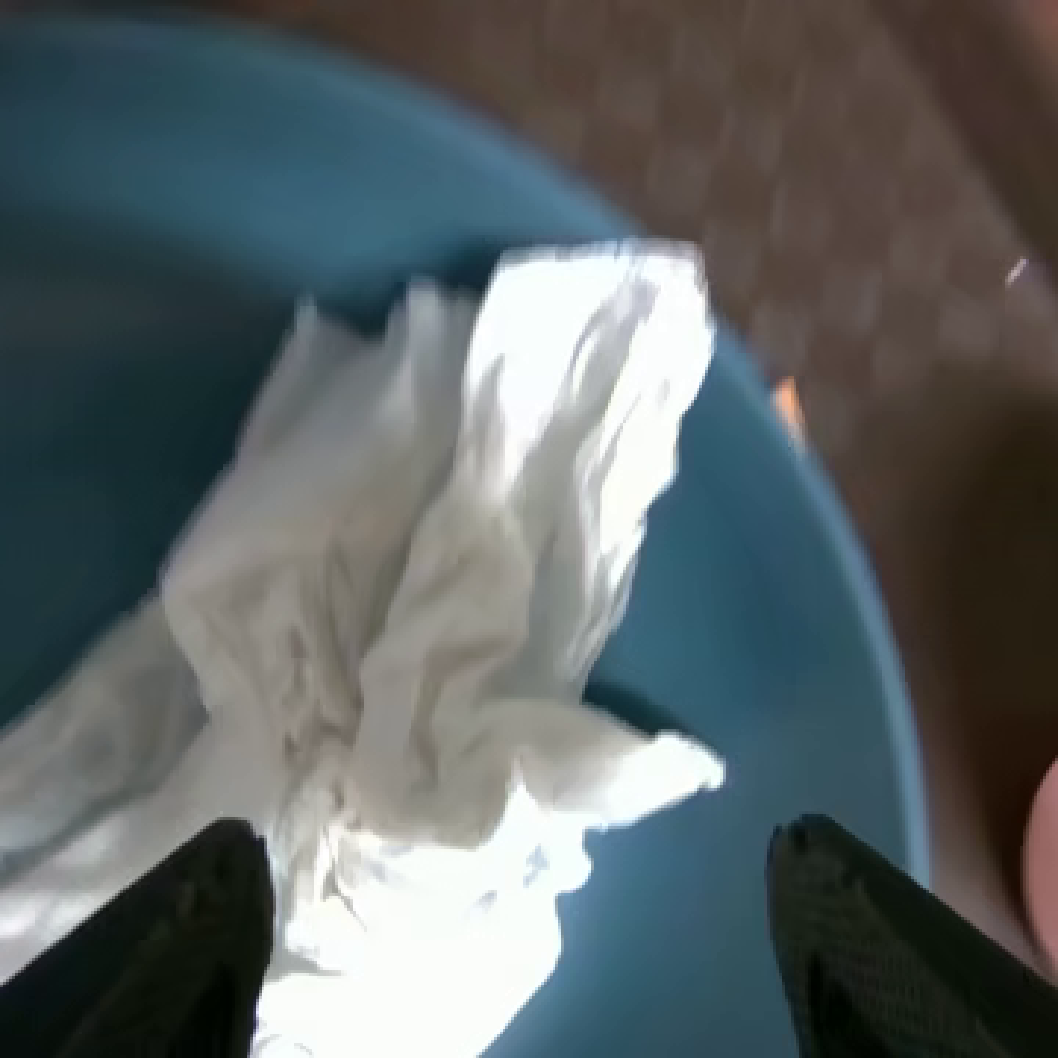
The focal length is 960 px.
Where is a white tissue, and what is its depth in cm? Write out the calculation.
Position in the image: (404, 559)
Opposite edges: (173, 552), (556, 895)
Size in the image = sqrt((556 - 173)**2 + (895 - 552)**2) = 514 px
Physical size ~ 7.2 cm
Depth = focal length * physical size / size in the image = 960 * 7.2 / 514 = 13.4 cm
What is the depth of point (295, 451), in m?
0.13
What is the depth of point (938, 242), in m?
0.18
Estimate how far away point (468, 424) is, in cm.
12.0
